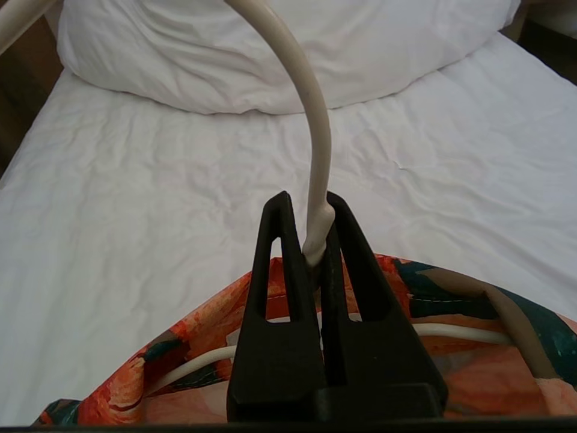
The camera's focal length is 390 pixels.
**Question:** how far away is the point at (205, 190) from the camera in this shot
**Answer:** Looks like 67.3 centimeters.

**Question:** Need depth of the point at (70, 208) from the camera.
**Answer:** Roughly 66.6 centimeters.

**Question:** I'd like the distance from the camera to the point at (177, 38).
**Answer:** It's roughly 80.7 centimeters from the lens.

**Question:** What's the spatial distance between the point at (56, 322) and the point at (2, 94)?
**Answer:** About 145.1 centimeters, straight-line.

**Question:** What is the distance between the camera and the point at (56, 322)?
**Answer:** Roughly 50.1 centimeters from the viewpoint.

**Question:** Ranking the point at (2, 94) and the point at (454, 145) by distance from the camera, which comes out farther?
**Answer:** The point at (2, 94) is the farther one.

